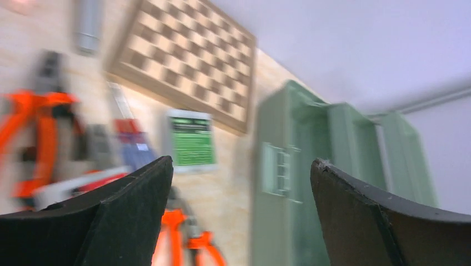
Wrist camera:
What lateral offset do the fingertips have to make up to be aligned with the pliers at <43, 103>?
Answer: For the pliers at <43, 103>: 0.234 m left.
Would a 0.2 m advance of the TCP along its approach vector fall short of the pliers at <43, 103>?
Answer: No
